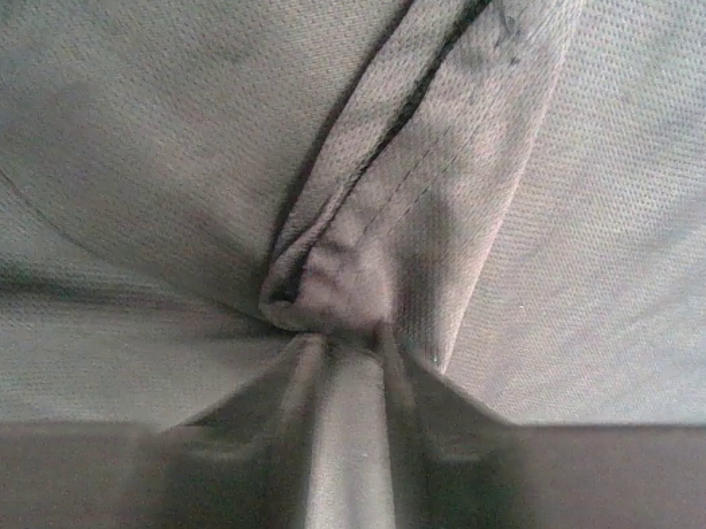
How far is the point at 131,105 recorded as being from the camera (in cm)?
11.0

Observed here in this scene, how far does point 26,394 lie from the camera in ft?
0.476

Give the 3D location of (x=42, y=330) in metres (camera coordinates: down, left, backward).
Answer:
(0.017, 0.080, -0.135)

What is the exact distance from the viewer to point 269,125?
116 millimetres

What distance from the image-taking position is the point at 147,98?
110 mm

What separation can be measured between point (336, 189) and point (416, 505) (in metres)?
0.074

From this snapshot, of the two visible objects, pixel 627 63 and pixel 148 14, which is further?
pixel 627 63

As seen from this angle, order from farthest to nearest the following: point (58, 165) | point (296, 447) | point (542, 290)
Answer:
point (542, 290)
point (58, 165)
point (296, 447)

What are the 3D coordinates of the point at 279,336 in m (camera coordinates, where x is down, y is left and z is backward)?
(0.020, 0.021, -0.147)

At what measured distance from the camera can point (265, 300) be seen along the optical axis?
13.4 cm

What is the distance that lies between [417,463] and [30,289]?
0.107 m

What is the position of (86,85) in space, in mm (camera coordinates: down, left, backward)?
(-36, 54, -106)

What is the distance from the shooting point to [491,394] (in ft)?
0.588

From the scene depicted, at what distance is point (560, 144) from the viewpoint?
0.131 meters

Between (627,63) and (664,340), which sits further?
(664,340)

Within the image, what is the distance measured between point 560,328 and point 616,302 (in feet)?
0.064

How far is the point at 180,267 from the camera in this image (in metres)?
0.131

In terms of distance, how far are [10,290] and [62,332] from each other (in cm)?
1.6

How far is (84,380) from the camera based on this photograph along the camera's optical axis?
0.146 meters

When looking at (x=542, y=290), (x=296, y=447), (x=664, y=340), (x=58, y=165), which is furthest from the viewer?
(x=664, y=340)

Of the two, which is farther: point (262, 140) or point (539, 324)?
point (539, 324)

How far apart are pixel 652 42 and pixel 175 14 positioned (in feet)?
0.353

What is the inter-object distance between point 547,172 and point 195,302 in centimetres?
9.6
